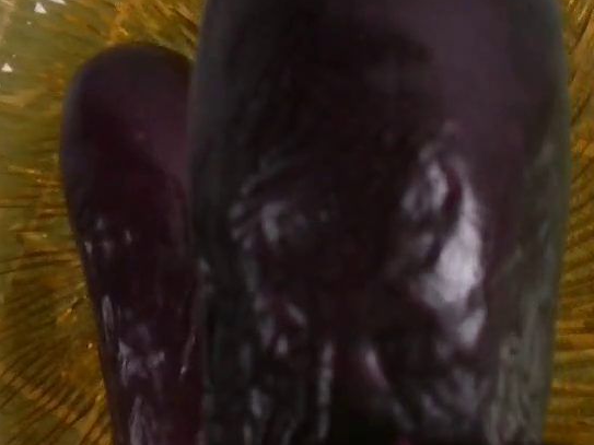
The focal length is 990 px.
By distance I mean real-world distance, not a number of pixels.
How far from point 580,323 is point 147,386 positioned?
9.9 centimetres

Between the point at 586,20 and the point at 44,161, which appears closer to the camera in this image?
the point at 586,20

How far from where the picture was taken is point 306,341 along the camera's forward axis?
3.83 inches

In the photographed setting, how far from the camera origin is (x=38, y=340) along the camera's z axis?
300 millimetres

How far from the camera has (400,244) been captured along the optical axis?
0.095 metres

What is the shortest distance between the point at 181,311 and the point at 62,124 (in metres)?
0.062

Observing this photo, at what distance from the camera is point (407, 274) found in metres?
0.094

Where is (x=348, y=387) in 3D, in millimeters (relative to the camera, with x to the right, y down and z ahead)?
(5, 16, 95)

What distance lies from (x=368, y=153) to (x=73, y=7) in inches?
8.65

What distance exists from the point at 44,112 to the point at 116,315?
9.8 centimetres

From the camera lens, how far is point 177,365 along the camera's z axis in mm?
226

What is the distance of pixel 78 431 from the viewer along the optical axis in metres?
0.287

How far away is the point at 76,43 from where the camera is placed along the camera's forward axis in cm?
30.0

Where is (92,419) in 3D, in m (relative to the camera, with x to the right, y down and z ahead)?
(-0.059, 0.057, 0.286)

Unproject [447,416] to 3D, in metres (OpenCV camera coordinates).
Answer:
(0.015, 0.019, 0.095)

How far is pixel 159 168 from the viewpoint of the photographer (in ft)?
0.778

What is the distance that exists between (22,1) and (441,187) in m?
0.229

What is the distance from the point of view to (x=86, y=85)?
0.823 ft

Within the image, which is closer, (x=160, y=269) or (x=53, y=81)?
(x=160, y=269)

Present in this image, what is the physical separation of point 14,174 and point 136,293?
96 millimetres
